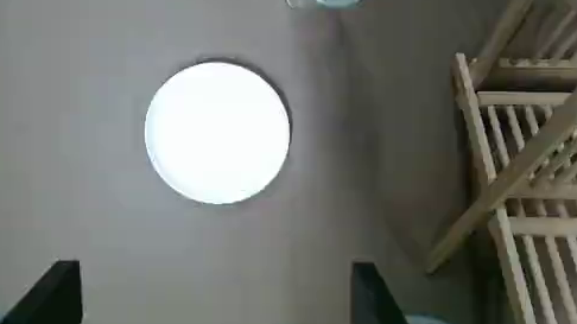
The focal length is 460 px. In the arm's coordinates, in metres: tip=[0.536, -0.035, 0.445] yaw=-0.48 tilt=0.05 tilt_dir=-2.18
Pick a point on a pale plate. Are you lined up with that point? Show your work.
Pale plate: pixel (220, 131)
Going straight down, the gripper lands at: (244, 98)
Error right in the picture: about -0.032 m
Error up in the picture: about -0.043 m
Picture right, in the arm's axes = (cos(yaw), sin(yaw)) = (cos(-0.48), sin(-0.48)) = (0.887, -0.462)
Picture up, in the arm's axes = (-sin(yaw), cos(yaw)) = (0.462, 0.887)
Move = error right * picture right + error up * picture up = -0.032 * (0.887, -0.462) + (-0.043) * (0.462, 0.887) = (-0.048, -0.023) m
New position = tip + move = (0.536, -0.035) + (-0.048, -0.023) = (0.488, -0.058) m
Length of the move = sqrt((-0.048)^2 + (-0.023)^2) = 0.053 m
Lined up (within 0.02 m)? 0.053 >= 0.02, so no
